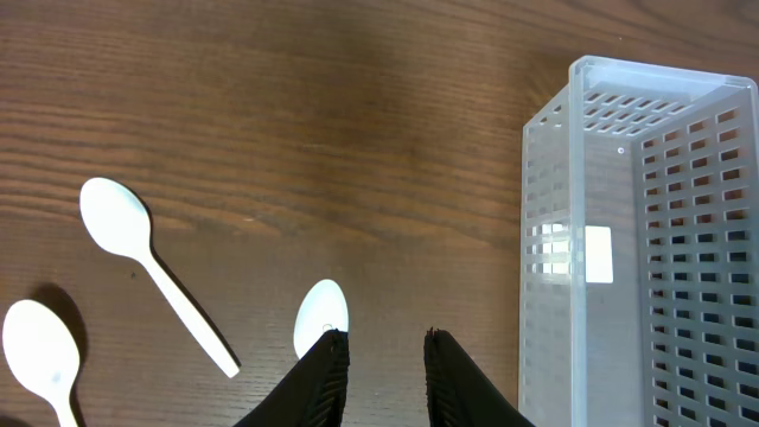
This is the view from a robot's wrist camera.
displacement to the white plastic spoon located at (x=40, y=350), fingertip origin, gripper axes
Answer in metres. To get to the white plastic spoon located at (x=40, y=350): 0.215 m to the left, 0.111 m down and 0.107 m forward.
